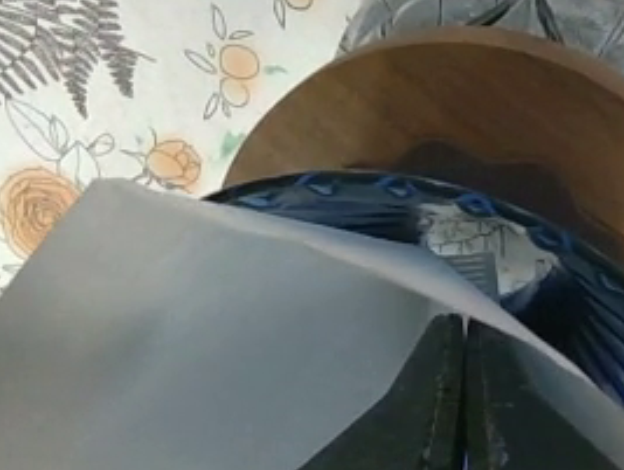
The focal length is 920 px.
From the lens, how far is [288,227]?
0.143m

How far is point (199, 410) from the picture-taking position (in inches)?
5.46

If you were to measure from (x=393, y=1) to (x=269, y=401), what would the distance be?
0.138m

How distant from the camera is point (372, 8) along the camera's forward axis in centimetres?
24.8

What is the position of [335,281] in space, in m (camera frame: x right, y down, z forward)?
(0.004, 0.007, 0.139)

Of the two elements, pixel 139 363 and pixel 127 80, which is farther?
pixel 127 80

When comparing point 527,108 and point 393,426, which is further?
point 527,108

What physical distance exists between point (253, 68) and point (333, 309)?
160 millimetres

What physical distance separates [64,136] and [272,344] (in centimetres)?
20.2

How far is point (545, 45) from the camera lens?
0.149m

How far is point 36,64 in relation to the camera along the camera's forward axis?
31.1 cm

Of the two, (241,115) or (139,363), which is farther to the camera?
(241,115)

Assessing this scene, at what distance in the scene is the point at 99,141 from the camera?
316 millimetres

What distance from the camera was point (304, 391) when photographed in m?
0.136

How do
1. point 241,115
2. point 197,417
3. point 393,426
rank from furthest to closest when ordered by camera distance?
1. point 241,115
2. point 197,417
3. point 393,426

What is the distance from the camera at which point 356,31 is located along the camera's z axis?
255mm

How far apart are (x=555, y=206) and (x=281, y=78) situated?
146 mm

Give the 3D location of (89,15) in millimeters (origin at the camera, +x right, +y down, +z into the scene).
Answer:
(-67, -68, 296)

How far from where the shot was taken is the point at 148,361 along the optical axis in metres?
0.142

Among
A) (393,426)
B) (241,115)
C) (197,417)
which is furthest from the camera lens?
(241,115)

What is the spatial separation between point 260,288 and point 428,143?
0.039 m

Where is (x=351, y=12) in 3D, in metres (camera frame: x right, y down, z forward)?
(0.012, -0.064, 0.265)
